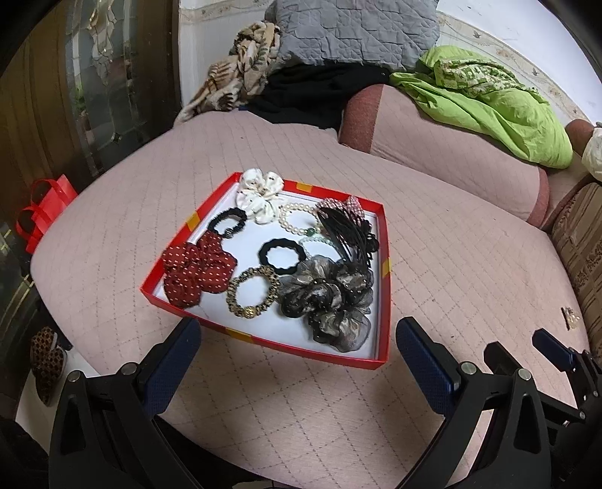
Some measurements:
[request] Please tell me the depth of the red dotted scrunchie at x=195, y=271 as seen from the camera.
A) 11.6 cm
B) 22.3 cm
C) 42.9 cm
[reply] B)
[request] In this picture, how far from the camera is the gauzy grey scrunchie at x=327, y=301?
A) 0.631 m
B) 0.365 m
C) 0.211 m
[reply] C)
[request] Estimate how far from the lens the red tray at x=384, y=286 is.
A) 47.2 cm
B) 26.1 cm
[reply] B)
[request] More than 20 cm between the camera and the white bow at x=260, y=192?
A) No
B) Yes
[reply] B)
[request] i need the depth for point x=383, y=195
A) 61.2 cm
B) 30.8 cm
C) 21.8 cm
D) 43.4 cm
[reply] D)
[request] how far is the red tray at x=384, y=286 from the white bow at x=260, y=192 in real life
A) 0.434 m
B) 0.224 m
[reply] B)
